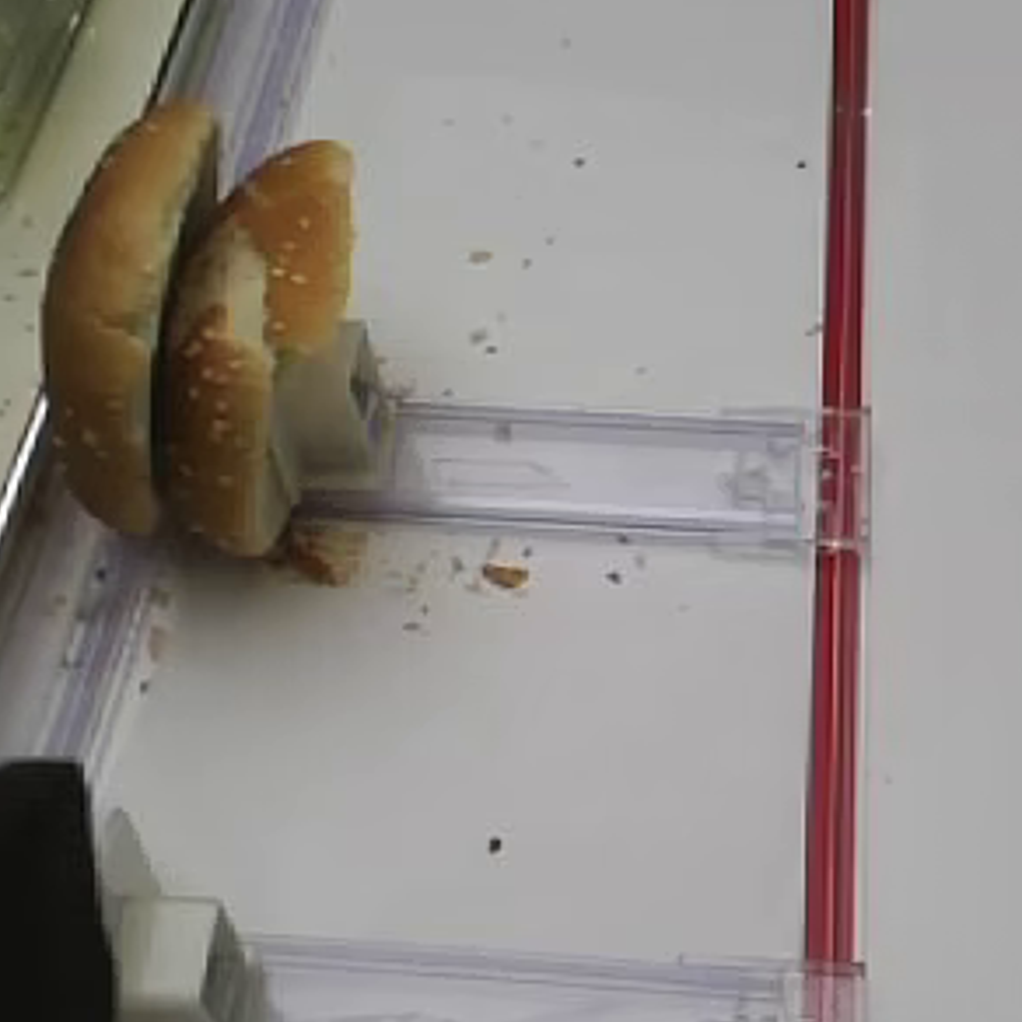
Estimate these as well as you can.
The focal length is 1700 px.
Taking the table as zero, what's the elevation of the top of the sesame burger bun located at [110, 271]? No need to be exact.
10 centimeters

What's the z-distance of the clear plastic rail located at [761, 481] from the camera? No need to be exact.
41 centimeters

